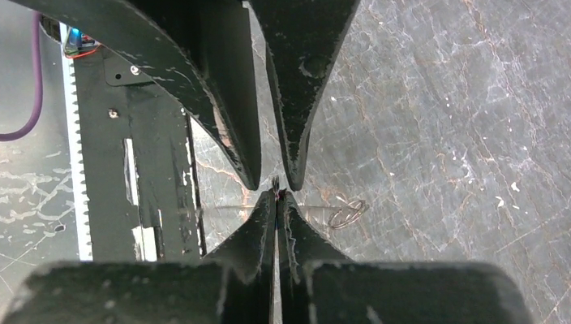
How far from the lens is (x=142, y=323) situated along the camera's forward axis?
0.097 ft

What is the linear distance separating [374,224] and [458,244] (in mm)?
96

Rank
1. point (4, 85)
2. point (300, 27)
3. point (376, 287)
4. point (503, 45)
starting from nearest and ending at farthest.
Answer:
point (376, 287)
point (300, 27)
point (4, 85)
point (503, 45)

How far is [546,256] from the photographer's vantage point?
0.390m

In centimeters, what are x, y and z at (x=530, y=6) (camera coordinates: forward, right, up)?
(41.4, 29.0, 18.4)

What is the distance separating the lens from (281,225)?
0.106 m

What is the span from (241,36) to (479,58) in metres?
0.376

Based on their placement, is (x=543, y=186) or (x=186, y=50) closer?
(x=186, y=50)

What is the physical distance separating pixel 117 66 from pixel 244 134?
12.08 inches

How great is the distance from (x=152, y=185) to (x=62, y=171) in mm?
97

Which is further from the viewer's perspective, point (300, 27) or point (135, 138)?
point (135, 138)

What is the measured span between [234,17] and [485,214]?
377 millimetres

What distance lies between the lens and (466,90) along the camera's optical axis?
0.402 metres

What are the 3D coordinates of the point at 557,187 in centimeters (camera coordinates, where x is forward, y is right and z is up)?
(39.7, 30.8, -2.9)

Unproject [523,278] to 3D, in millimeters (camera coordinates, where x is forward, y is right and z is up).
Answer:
(387, 262, -129)

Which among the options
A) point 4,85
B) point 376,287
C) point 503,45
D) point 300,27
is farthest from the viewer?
point 503,45

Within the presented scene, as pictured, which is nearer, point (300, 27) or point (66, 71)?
point (300, 27)

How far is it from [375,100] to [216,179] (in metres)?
0.198

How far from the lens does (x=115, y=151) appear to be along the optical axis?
0.373 metres

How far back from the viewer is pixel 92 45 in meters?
0.376

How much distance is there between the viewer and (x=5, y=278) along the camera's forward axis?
0.358 m

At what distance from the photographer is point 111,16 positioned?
0.067 m

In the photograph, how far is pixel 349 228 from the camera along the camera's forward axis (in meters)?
0.382
